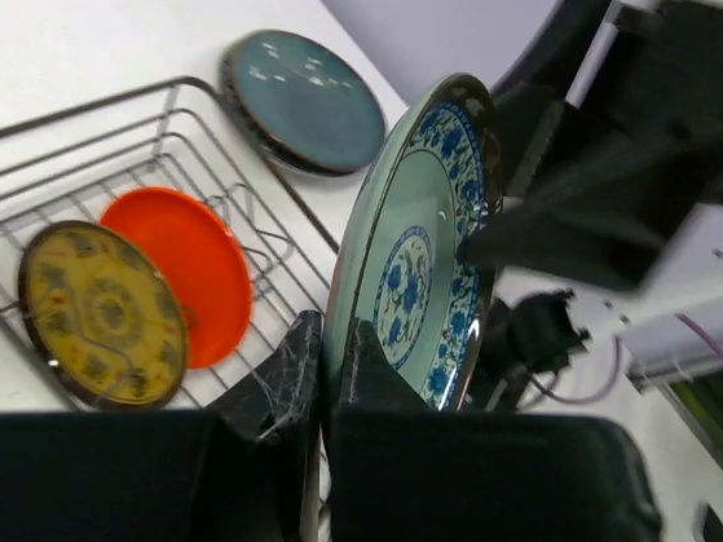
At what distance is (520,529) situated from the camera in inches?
1.17

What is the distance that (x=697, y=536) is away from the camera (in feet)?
2.582

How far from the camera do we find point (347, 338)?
11.2 cm

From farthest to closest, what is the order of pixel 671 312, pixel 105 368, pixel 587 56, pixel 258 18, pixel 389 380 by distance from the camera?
1. pixel 258 18
2. pixel 671 312
3. pixel 105 368
4. pixel 587 56
5. pixel 389 380

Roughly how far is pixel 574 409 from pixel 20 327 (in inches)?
27.01

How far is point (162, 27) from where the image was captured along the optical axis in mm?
595

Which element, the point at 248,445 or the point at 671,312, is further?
the point at 671,312

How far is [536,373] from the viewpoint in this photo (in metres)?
0.582

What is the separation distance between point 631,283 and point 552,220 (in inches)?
1.83

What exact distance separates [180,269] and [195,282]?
16 millimetres

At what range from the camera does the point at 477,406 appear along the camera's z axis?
0.607 meters

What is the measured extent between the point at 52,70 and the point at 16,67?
1.19 inches

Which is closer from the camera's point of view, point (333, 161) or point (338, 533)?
point (338, 533)

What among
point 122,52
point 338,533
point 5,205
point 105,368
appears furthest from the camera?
point 122,52

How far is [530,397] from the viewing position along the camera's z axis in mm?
684

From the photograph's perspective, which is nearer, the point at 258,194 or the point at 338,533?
the point at 338,533

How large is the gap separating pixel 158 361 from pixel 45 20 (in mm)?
396

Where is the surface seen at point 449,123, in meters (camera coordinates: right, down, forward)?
(0.029, -0.049, 0.170)

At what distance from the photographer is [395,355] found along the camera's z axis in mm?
194

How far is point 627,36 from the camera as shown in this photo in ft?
0.703

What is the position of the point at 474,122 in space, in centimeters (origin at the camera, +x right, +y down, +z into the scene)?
(4.0, -5.3, 18.1)

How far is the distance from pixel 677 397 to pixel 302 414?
106.3 cm

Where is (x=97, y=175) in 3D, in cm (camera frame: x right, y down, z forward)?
(-24.7, -9.0, 47.2)
